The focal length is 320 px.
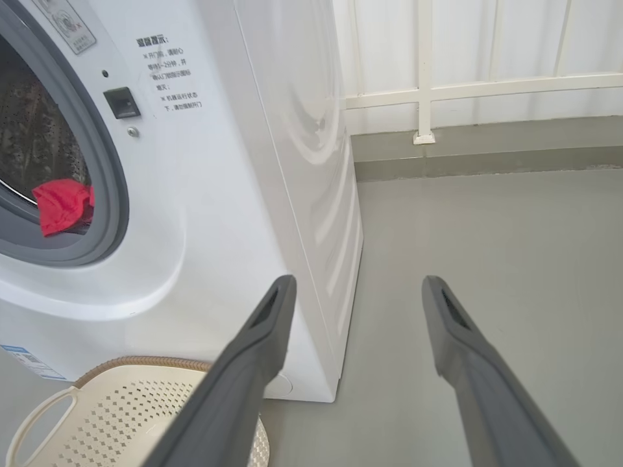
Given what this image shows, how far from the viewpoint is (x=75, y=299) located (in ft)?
1.499

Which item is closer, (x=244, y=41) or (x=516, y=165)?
(x=244, y=41)

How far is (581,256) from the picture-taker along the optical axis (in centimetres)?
62.4

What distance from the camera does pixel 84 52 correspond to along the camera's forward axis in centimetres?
25.3

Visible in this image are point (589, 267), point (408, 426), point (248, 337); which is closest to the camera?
point (248, 337)

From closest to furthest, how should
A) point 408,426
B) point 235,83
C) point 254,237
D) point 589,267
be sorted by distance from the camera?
point 235,83, point 254,237, point 408,426, point 589,267

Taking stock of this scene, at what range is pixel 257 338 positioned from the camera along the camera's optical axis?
0.081m

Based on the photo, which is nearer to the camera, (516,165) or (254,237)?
(254,237)

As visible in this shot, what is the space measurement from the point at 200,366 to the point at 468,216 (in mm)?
742

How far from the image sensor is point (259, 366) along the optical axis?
0.253ft

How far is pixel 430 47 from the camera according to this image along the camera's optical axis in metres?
0.972

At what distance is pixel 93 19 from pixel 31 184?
39.6 centimetres

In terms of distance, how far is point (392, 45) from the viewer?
3.392 ft

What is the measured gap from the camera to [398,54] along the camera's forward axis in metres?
1.040

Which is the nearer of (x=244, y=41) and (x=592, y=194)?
(x=244, y=41)

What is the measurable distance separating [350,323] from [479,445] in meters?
0.586

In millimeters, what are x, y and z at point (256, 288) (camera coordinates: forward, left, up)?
(337, 57, -58)

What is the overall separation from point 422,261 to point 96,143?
639 mm

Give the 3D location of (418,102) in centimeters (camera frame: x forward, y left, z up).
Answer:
(106.7, -35.6, 43.5)

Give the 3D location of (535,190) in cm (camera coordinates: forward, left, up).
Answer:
(86.9, -65.2, 12.9)

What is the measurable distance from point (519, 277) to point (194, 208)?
2.106ft

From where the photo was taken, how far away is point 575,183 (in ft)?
2.788

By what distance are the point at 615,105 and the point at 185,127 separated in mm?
1402
